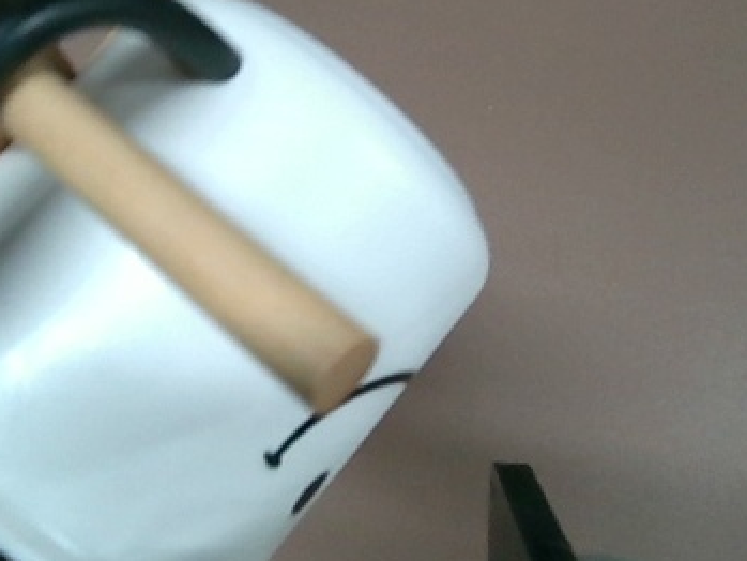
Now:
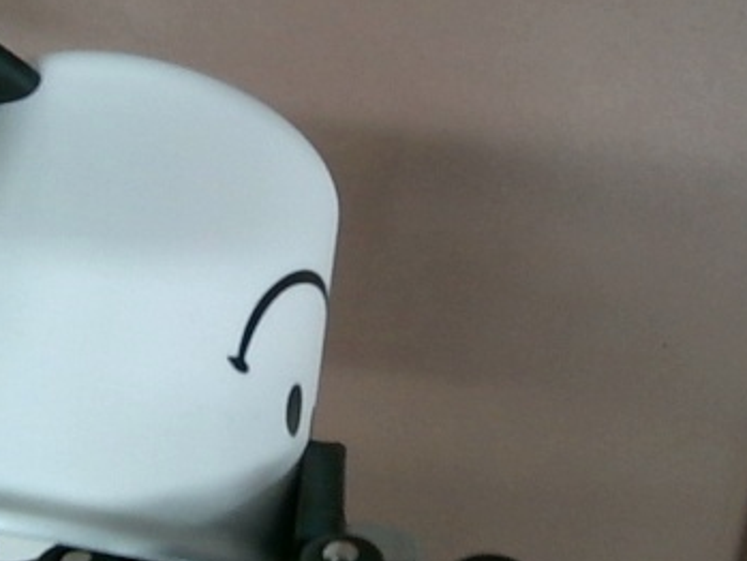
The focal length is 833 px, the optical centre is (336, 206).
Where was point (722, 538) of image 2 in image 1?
out of view
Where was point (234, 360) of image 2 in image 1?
moved
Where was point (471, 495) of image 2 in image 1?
out of view
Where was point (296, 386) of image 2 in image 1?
moved
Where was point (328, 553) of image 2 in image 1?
on the gripper
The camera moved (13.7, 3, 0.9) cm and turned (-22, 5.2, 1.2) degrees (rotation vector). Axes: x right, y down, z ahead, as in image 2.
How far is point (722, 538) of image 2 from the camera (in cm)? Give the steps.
In image 1: out of view, so can't triangulate
Estimated depth ≈ 50.2 cm
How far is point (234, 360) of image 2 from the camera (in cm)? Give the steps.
In image 1: it moved, so can't triangulate
Estimated depth ≈ 12.9 cm
